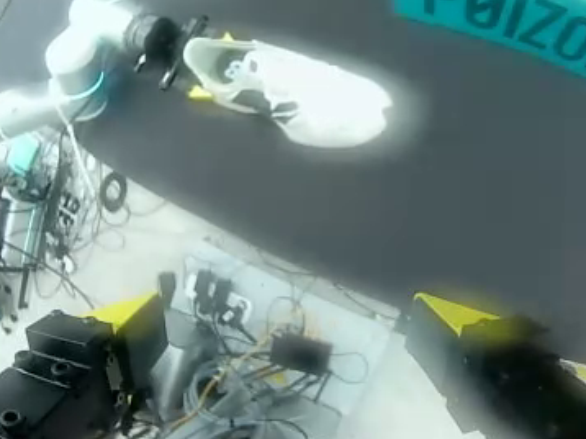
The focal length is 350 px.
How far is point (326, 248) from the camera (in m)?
0.451
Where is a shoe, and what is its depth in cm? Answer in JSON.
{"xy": [323, 105], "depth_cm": 42.1}
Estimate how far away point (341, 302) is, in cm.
107.8
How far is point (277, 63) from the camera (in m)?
0.431
